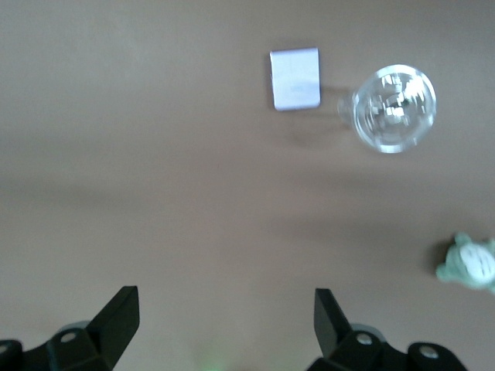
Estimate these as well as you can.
Report the depth value at the phone. I need it in inches. Return JSON.
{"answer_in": 18.5}
Estimate how far the phone sits to the left or right of the gripper tips. I need it in inches. Return JSON. Count right as positive.
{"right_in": 3.4}
State the up/down offset of the phone from the gripper's pointing line in the end effector's frame. I need it in inches. Return JSON. Positive means up.
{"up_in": 7.6}
